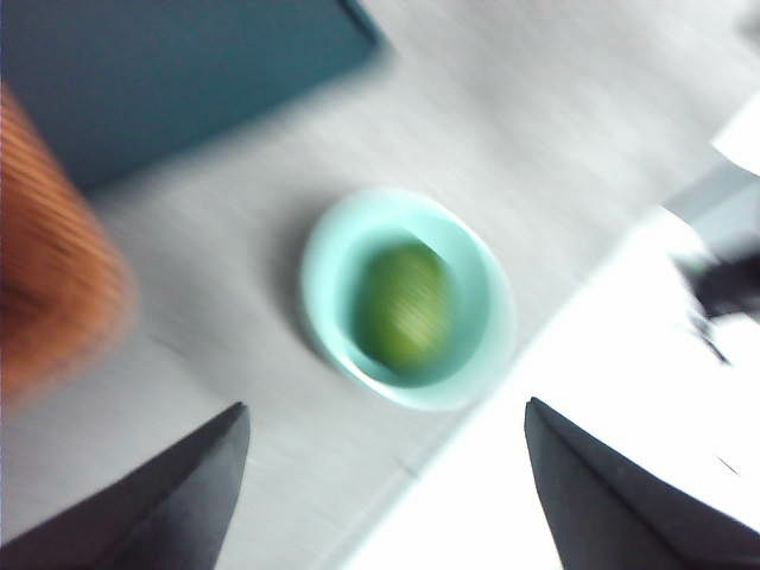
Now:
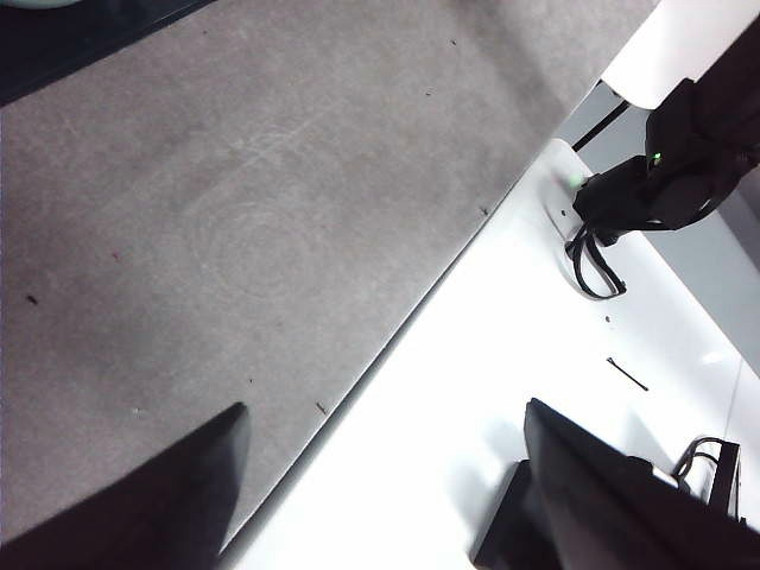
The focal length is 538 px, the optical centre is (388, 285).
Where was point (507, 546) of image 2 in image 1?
out of view
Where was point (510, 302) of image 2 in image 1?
[609, 381]
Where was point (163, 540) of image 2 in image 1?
on the gripper
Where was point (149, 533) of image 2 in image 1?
on the gripper
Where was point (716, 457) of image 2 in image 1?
out of view
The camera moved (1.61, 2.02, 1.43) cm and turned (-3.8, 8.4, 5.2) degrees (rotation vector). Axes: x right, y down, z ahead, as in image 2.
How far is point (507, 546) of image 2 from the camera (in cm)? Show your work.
Match in image 1: out of view, so can't triangulate
Depth by eye ≈ 36.7 cm
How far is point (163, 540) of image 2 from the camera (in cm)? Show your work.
Match in image 1: it moves with the camera, so can't triangulate
Depth by eye ≈ 8.4 cm
